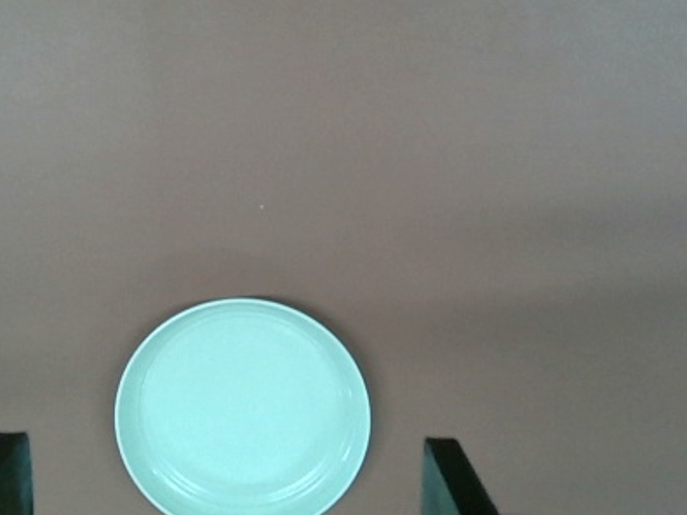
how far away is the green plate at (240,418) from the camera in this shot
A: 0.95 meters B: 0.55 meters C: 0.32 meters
B
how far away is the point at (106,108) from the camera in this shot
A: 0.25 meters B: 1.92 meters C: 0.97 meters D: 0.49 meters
D
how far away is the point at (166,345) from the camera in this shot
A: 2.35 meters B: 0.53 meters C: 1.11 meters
B
